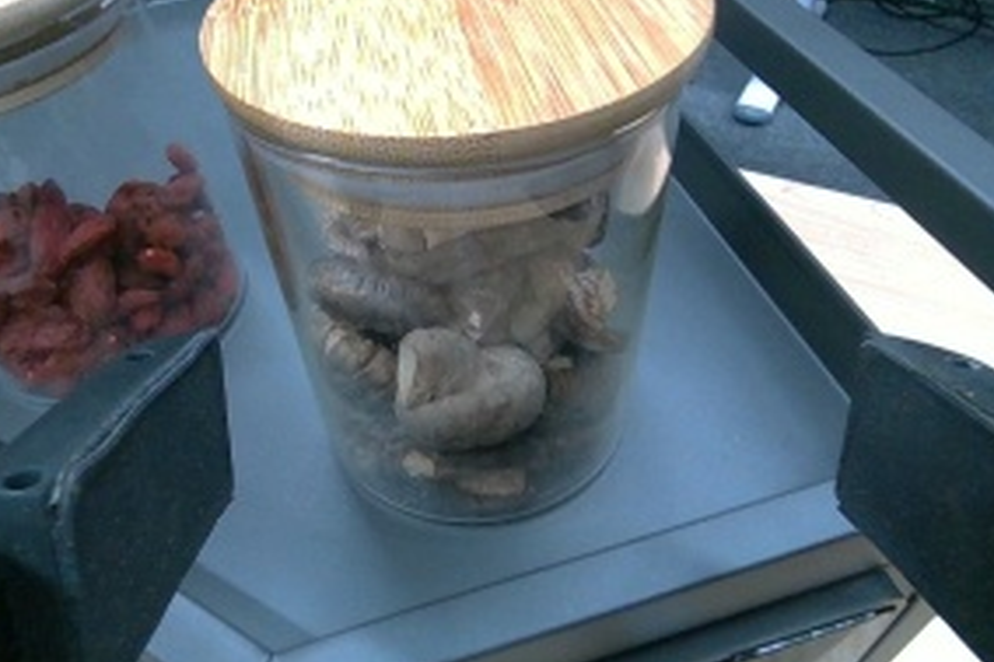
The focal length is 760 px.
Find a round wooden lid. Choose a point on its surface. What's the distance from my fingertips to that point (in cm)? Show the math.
Where the fingertips would meet: at (527, 359), depth ≈ 11.2 cm
Round wooden lid: at (449, 36), depth ≈ 9.4 cm
Ahead = object depth - fingertip depth = 9.4 - 11.2 = -1.8 cm
Right of the fingertips ≈ -1.1 cm
Down from the fingertips ≈ -4.1 cm
Total distance = √(ahead² + right² + down²) = √((-1.8)² + (-1.1)² + (-4.1)²) = 4.6 cm
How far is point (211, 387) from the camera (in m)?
0.09
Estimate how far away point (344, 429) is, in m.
0.14
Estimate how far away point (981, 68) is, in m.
1.55
